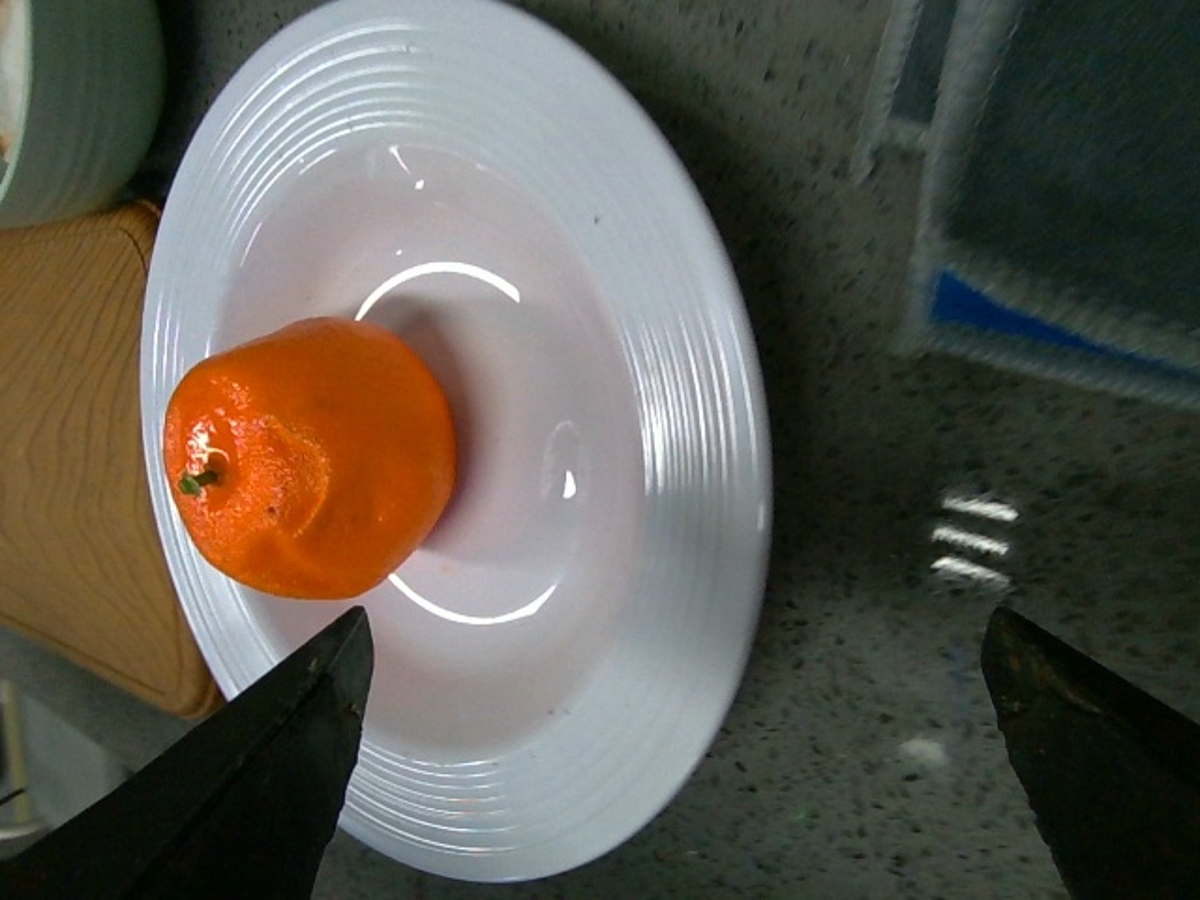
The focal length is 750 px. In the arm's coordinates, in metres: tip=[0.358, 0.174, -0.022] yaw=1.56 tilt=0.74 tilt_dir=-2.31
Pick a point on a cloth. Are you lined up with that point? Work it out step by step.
Cloth: pixel (1052, 186)
Spot straight below the gripper: (773, 573)
Error right in the picture ≈ 0.040 m
Error up in the picture ≈ 0.065 m
Picture right, in the arm's axes = (cos(yaw), sin(yaw)) = (cos(1.56), sin(1.56)) = (0.011, 1.000)
Picture up, in the arm's axes = (-sin(yaw), cos(yaw)) = (-1.000, 0.011)
Move = error right * picture right + error up * picture up = 0.040 * (0.011, 1.000) + 0.065 * (-1.000, 0.011) = (-0.065, 0.041) m
Target = tip + move = (0.358, 0.174) + (-0.065, 0.041) = (0.293, 0.215) m
Distance to move = sqrt((-0.065)^2 + 0.041^2) = 0.077 m
Lined up (within 0.02 m)? 0.077 >= 0.02, so no
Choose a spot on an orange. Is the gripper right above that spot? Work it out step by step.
Orange: pixel (310, 460)
Spot straight below the gripper: (773, 573)
Error right in the picture ≈ -0.100 m
Error up in the picture ≈ 0.016 m
Picture right, in the arm's axes = (cos(yaw), sin(yaw)) = (cos(1.56), sin(1.56)) = (0.011, 1.000)
Picture up, in the arm's axes = (-sin(yaw), cos(yaw)) = (-1.000, 0.011)
Move = error right * picture right + error up * picture up = -0.100 * (0.011, 1.000) + 0.016 * (-1.000, 0.011) = (-0.017, -0.100) m
Target = tip + move = (0.358, 0.174) + (-0.017, -0.100) = (0.341, 0.074) m
Distance to move = sqrt((-0.017)^2 + (-0.100)^2) = 0.101 m
Lined up (within 0.02 m)? 0.101 >= 0.02, so no
